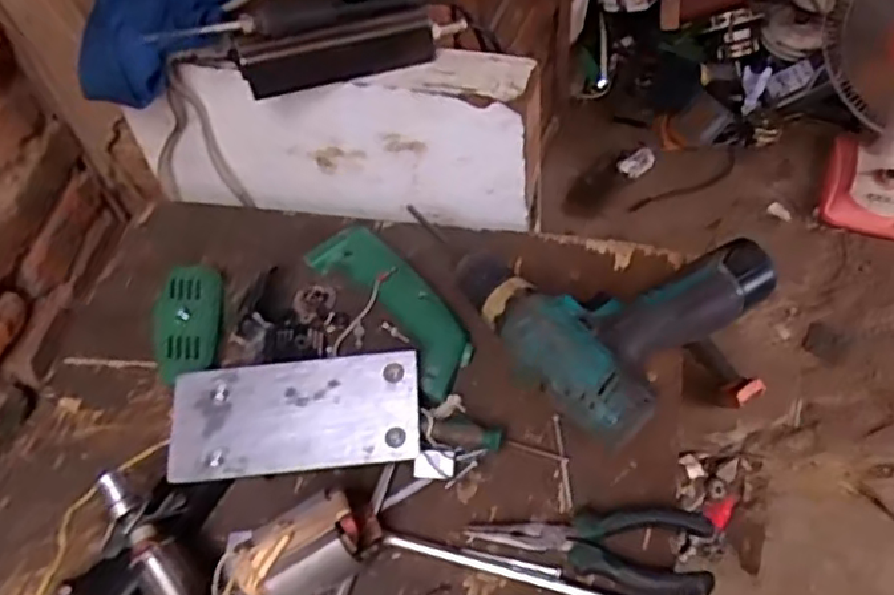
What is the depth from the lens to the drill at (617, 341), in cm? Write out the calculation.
Edge pixels: (458, 288), (775, 268)
Physical size parallel to the image plane ≈ 24.1 cm
Size in pixels = √((775 − 458)² + (288 − 268)²) = 318 px
Focal length ≈ 790 px
Depth = focal length × physical size ÷ size in pixels = 790 × 24.1 ÷ 318 = 59.9 cm
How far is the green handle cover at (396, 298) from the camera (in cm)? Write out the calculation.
Edge pixels: (316, 245), (450, 393)
Physical size parallel to the image plane ≈ 15.6 cm
Size in pixels = √((450 − 316)² + (393 − 245)²) = 200 px
Depth = focal length × physical size ÷ size in pixels = 790 × 15.6 ÷ 200 = 61.6 cm
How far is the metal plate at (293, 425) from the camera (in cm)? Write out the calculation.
Edge pixels: (170, 430), (419, 404)
Physical size parallel to the image plane ≈ 17.1 cm
Size in pixels = √((419 − 170)² + (430 − 404)²) = 250 px
Depth = focal length × physical size ÷ size in pixels = 790 × 17.1 ÷ 250 = 54.0 cm
